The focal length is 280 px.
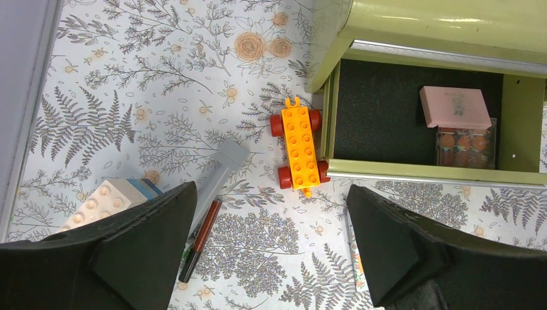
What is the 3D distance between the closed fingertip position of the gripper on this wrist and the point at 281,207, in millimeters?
204

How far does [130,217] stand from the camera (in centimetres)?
9.3

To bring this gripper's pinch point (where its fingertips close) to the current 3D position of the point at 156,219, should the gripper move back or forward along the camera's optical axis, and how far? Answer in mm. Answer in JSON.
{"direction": "back", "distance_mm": 48}

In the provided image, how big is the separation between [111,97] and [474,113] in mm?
445

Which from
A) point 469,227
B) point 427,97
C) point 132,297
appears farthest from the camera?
point 469,227

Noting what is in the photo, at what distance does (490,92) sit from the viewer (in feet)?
1.16

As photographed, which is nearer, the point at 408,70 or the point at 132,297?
the point at 132,297

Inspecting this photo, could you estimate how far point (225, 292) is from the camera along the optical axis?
33.7 cm

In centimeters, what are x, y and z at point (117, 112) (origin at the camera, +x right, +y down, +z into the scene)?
(-19.8, -5.7, 34.6)

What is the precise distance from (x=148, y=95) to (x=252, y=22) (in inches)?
6.50

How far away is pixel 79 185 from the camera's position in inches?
13.25

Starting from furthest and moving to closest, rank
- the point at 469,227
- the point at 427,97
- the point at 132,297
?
the point at 469,227, the point at 427,97, the point at 132,297

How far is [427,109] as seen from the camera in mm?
329

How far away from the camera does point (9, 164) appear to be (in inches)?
13.19

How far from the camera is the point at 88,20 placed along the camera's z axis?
353 mm

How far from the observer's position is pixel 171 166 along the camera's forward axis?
1.130 ft

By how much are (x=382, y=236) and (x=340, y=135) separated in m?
0.24

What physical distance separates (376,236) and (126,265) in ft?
0.30

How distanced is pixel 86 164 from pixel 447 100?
0.45 m

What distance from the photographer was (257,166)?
0.35 m

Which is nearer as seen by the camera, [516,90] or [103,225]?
[103,225]

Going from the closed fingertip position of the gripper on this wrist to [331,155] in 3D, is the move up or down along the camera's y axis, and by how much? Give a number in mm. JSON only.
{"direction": "up", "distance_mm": 22}

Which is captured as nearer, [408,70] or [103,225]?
[103,225]

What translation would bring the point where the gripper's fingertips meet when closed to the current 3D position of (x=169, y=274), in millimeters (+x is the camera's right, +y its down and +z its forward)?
(-42, 30, -33)

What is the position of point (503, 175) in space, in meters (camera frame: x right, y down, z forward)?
(0.244, 0.018, 0.292)

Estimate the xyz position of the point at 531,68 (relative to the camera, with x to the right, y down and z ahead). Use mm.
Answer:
(224, -78, 239)

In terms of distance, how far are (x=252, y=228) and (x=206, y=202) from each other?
6.6cm
